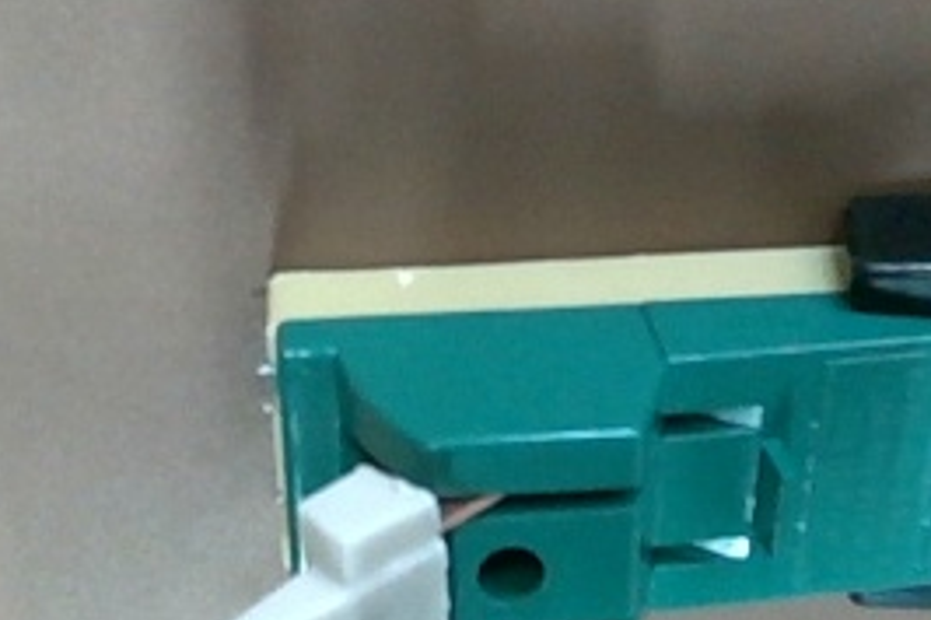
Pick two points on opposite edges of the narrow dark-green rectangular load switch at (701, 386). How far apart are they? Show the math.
Real size ≈ 5.0 cm
Edges: (695, 257), (713, 604)
Apparent size = sqrt((713 - 695)^2 + (604 - 257)^2) = 347 px
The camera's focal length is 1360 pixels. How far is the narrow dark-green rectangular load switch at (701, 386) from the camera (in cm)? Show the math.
Distance from the camera = focal length * real size / apparent size = 1360 * 5.0 / 347 = 19.6 cm
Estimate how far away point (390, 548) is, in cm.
15.7
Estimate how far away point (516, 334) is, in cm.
18.5
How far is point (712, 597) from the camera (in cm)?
19.6
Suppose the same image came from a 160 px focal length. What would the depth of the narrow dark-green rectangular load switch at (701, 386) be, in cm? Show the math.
Distance from the camera = focal length * real size / apparent size = 160 * 5.0 / 347 = 2.3 cm
